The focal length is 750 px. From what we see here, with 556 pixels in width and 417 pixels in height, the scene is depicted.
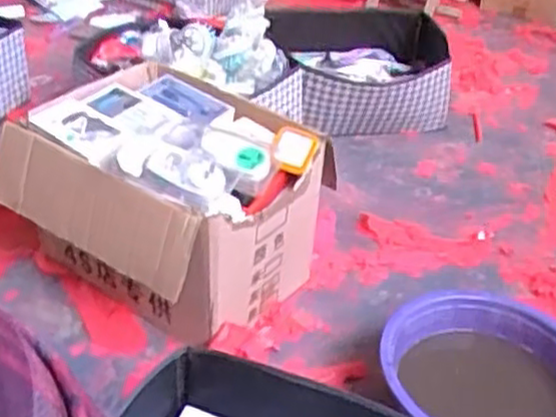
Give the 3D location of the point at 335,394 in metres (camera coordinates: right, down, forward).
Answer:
(0.063, 0.205, 0.827)

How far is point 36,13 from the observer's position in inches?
98.04

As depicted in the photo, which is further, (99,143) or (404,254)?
(404,254)

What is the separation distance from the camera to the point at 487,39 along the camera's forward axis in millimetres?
2335

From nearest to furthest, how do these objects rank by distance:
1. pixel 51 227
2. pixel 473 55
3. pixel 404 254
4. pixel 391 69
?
1. pixel 51 227
2. pixel 404 254
3. pixel 391 69
4. pixel 473 55

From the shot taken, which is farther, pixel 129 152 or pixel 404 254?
pixel 404 254

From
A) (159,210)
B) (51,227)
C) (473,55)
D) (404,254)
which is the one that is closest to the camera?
(159,210)

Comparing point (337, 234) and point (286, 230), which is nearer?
point (286, 230)

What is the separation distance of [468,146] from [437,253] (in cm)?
40.9

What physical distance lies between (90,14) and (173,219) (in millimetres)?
1717

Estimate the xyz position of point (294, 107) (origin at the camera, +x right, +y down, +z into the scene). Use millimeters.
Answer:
(35, -217, 1623)

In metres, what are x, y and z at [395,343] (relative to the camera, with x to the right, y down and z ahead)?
(0.159, 0.183, 1.015)

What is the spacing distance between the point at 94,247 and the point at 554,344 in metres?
0.665

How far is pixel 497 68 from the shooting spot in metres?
2.185

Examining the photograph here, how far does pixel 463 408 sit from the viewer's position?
1071 millimetres

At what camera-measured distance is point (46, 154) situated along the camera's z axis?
1.117m

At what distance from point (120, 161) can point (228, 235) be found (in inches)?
7.69

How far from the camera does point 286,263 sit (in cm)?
122.5

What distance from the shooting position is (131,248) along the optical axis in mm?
1052

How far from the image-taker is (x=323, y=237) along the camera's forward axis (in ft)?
4.544

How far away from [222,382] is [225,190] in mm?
285

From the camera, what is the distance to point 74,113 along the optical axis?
1181 millimetres

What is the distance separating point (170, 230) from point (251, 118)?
0.301 meters
